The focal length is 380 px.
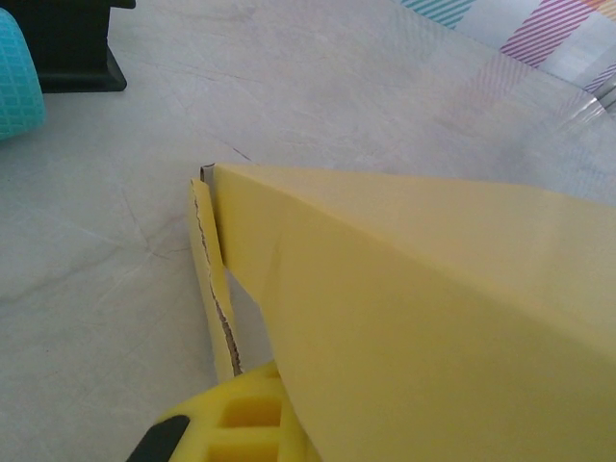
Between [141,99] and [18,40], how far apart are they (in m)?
0.06

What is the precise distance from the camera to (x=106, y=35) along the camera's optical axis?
0.489ft

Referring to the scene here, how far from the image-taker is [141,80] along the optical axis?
17.9cm

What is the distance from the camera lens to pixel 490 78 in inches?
16.00

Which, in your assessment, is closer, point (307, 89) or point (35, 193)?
point (35, 193)

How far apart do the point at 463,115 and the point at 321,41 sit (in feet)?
0.45

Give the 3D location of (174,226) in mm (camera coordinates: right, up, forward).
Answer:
(-50, 2, 147)

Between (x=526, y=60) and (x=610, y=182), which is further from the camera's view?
(x=526, y=60)

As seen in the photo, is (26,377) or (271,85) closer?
(26,377)

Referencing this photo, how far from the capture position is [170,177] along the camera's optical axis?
158mm

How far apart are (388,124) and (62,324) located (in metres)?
0.22

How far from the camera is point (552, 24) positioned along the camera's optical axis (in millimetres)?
492

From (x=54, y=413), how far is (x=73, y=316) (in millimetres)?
27

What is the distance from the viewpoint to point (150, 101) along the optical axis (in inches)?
6.87

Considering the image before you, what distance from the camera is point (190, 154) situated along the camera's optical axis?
16.9cm

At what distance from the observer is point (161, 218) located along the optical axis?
146 millimetres

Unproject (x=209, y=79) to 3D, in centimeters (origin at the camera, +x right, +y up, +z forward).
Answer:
(-5.0, 8.2, 20.1)

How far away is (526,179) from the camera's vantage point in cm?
31.3

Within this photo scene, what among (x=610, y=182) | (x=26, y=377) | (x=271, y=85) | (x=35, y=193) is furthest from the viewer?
(x=610, y=182)

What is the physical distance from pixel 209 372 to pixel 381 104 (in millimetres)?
218

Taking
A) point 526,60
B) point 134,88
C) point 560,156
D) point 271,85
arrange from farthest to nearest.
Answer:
1. point 526,60
2. point 560,156
3. point 271,85
4. point 134,88

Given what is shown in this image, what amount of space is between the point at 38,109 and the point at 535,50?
0.61 meters

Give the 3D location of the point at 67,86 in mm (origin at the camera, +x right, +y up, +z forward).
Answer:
(-97, 60, 154)
